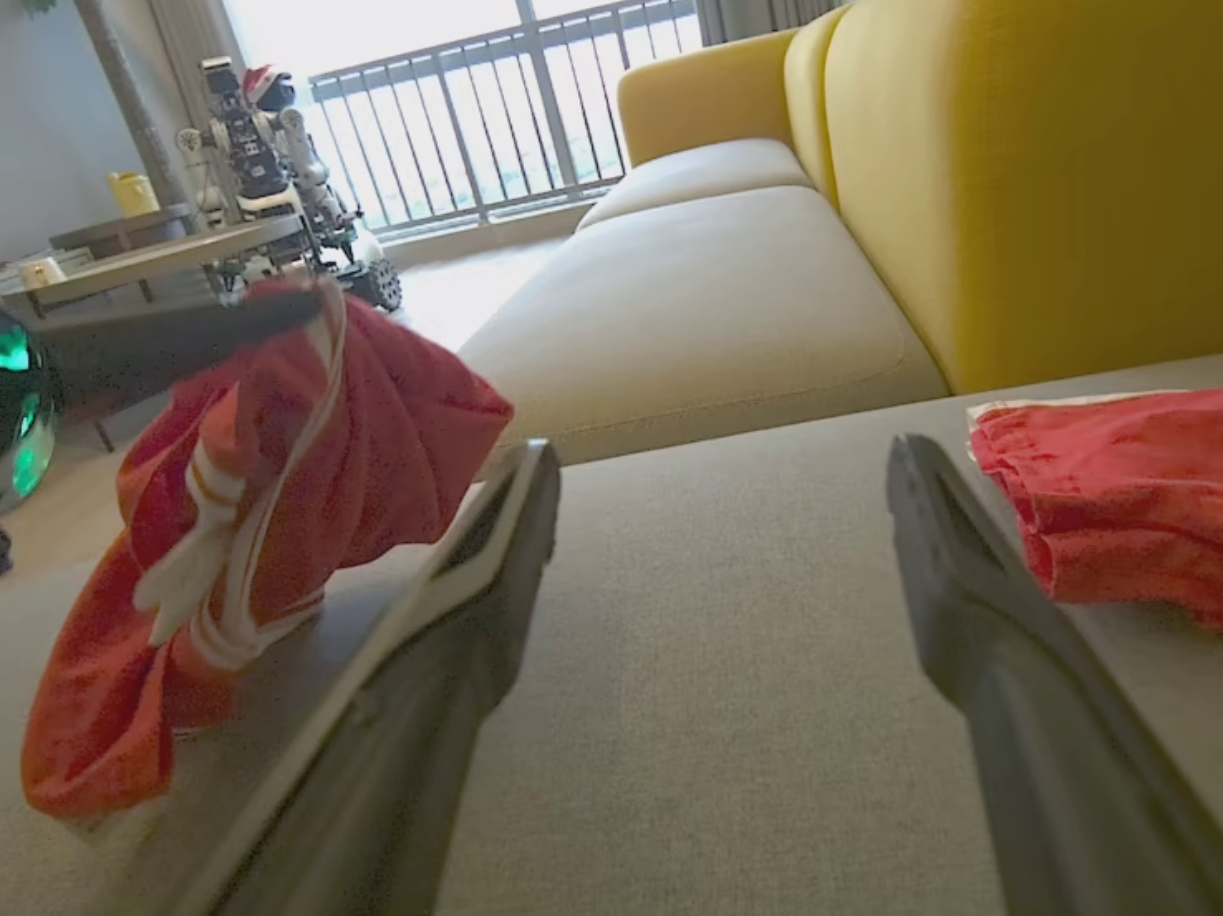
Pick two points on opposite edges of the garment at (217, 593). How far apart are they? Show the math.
Physical span ≈ 21.7 cm
Edge pixels: (63, 821), (400, 325)
Span in pixels = √((400 - 63)² + (821 - 325)²) = 600 px
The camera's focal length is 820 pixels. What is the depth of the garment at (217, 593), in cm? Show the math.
Depth = focal length × physical span / span in pixels = 820 × 21.7 / 600 = 29.7 cm
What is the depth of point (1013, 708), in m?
0.072
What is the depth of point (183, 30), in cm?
351.5
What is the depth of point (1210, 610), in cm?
27.5
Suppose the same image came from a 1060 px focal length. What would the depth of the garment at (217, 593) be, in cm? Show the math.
Depth = focal length × physical span / span in pixels = 1060 × 21.7 / 600 = 38.3 cm
